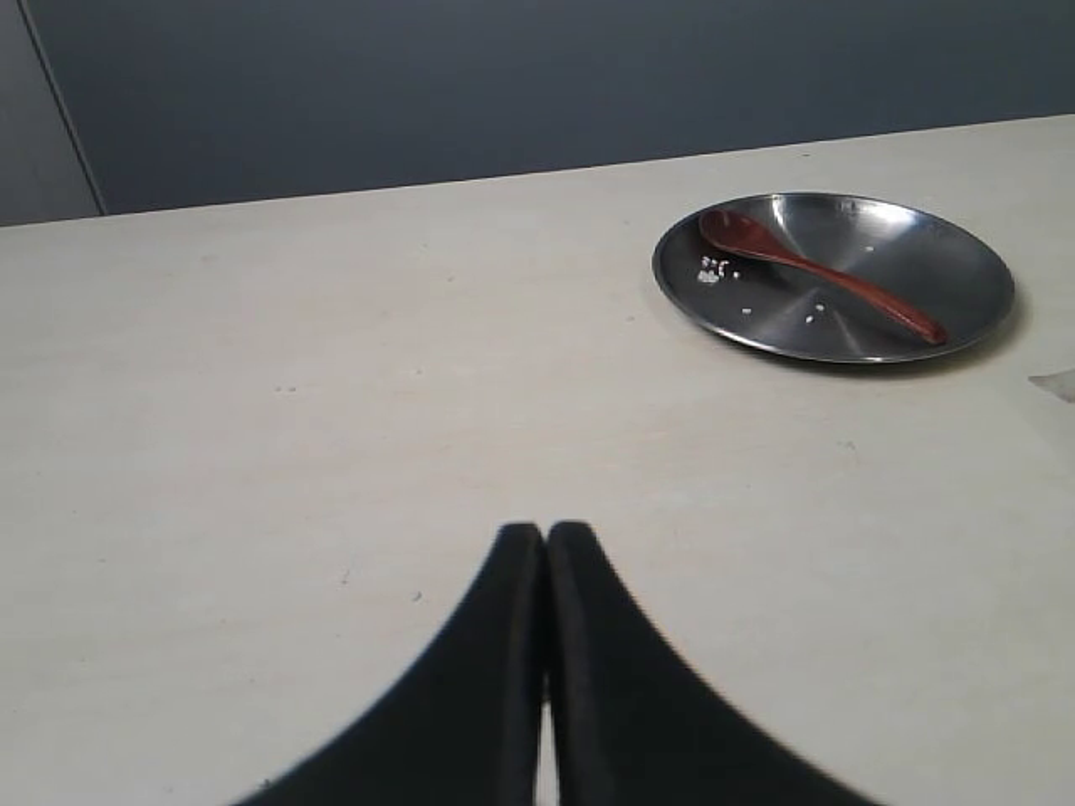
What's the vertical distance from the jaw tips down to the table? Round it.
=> 16 cm.
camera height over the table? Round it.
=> 26 cm.
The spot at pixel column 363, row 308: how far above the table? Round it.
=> 0 cm.
